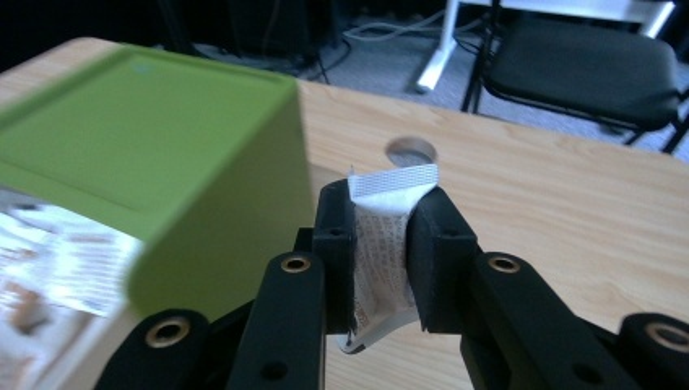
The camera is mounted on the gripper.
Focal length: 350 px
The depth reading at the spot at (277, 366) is 5.1 centimeters.
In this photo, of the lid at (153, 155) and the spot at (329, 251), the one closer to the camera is the spot at (329, 251).
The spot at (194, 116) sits 18.6 centimeters from the camera.
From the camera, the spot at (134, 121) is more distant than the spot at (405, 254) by 8.9 centimeters.
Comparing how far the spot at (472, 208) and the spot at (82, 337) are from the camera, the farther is the spot at (472, 208).
